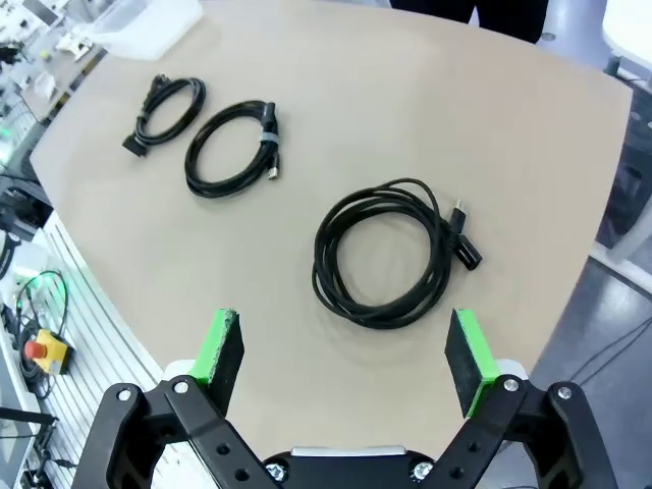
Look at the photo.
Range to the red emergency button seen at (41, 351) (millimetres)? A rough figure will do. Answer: 587
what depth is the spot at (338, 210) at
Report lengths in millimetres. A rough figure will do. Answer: 364
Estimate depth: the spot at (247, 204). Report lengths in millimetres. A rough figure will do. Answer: 427
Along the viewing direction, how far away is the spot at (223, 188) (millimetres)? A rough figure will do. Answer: 433
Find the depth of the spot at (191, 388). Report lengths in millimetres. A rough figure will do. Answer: 92
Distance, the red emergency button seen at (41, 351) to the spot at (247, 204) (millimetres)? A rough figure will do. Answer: 595
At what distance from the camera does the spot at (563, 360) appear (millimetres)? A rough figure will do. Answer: 967
